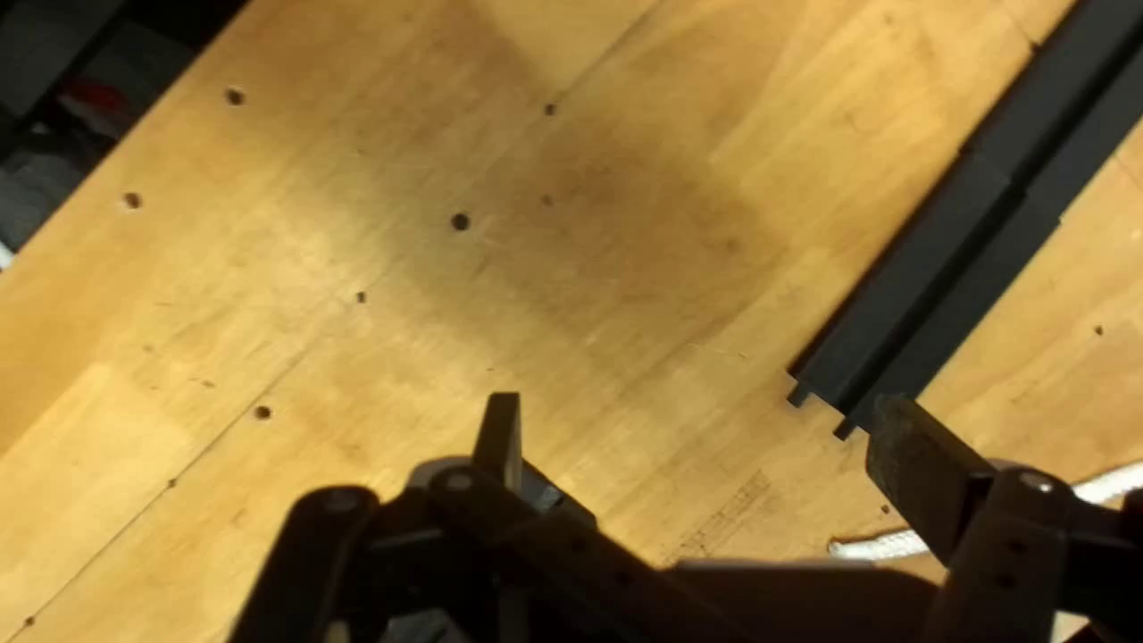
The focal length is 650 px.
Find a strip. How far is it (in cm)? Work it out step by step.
Position in the image: (894, 294)
Endpoints: (939, 180), (1034, 254)
Apparent size = √((1034 − 939)² + (254 − 180)²) = 120 px
Actual size ≈ 7.1 cm
Distance = focal length × actual size / apparent size = 650 × 7.1 / 120 = 38.5 cm
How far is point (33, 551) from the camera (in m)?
0.39
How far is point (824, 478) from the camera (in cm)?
39.1
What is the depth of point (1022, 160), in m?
0.36
